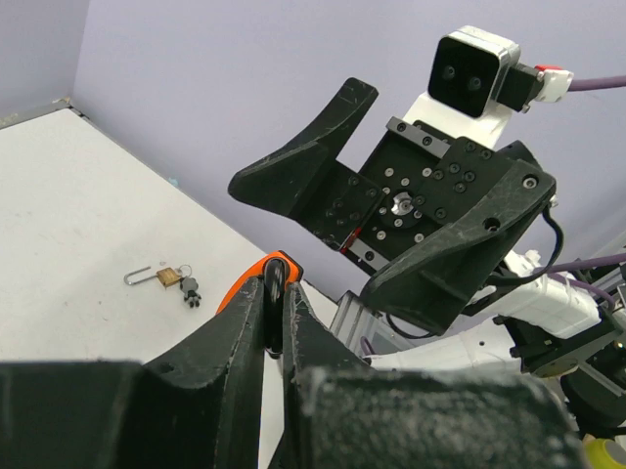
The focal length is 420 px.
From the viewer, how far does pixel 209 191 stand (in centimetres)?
89.8

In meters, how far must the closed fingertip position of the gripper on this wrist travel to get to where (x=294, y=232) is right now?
0.73

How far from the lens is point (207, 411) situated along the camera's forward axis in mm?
48

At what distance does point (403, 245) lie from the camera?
26.7 cm

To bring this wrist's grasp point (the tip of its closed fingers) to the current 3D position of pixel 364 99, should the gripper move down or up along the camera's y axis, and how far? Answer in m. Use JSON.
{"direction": "up", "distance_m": 0.103}

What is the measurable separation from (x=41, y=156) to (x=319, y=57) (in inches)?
20.64

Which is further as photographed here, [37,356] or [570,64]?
[570,64]

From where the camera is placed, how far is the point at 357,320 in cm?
88.0

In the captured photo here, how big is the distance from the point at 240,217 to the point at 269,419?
0.87 meters

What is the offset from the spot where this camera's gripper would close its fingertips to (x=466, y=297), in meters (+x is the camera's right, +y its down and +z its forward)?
(0.092, 0.014, 0.074)

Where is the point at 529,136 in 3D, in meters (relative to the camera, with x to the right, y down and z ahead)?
(0.350, -0.159, 0.703)

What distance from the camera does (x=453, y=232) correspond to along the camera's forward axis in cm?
20.3

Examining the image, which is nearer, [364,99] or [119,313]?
[364,99]

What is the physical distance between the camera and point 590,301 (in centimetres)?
47.1

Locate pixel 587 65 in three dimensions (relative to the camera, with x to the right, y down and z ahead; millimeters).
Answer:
(388, -239, 618)

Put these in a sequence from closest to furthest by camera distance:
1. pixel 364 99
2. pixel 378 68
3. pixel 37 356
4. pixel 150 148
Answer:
pixel 364 99 → pixel 37 356 → pixel 378 68 → pixel 150 148

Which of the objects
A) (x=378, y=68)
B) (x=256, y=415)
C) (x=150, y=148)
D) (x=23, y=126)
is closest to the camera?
(x=256, y=415)

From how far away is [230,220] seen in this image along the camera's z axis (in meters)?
0.91

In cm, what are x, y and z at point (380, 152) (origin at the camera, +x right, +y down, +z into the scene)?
(4.5, -5.4, 28.4)

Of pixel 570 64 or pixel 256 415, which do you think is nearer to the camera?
pixel 256 415

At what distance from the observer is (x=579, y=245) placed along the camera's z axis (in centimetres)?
76.6

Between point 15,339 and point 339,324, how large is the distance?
0.55 meters

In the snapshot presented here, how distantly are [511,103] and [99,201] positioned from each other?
695 millimetres

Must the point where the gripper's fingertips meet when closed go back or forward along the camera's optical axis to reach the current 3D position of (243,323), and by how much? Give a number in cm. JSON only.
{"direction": "back", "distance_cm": 5.0}

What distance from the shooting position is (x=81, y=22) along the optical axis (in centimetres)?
79.3

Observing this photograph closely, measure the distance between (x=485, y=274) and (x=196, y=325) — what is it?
0.55m

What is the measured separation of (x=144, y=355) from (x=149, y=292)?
0.11 metres
